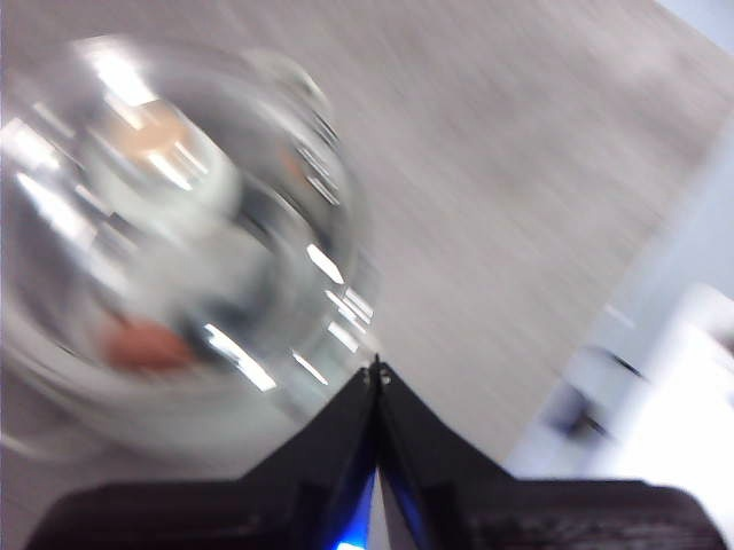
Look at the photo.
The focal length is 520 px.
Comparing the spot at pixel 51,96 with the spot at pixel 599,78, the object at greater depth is the spot at pixel 599,78.
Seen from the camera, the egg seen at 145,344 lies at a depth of 32.3 centimeters.
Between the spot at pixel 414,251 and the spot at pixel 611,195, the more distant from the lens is the spot at pixel 611,195.
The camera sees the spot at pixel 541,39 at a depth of 69.0 centimeters.
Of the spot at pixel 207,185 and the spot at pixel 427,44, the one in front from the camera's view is the spot at pixel 207,185.
